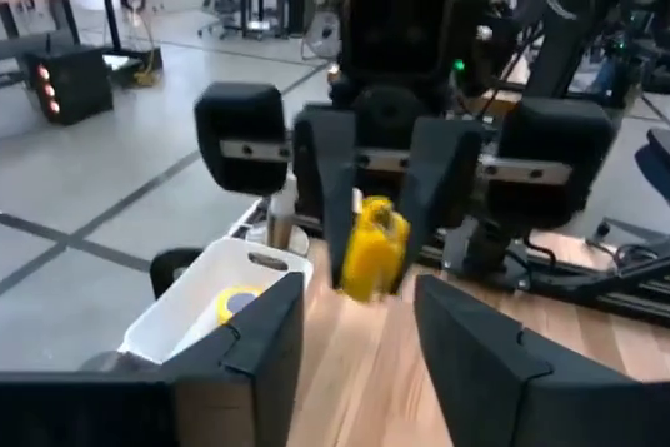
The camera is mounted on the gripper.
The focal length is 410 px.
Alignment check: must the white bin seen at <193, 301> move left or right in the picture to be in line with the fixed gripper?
right
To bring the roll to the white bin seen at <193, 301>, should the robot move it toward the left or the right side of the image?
left
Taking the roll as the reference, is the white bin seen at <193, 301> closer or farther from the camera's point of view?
farther
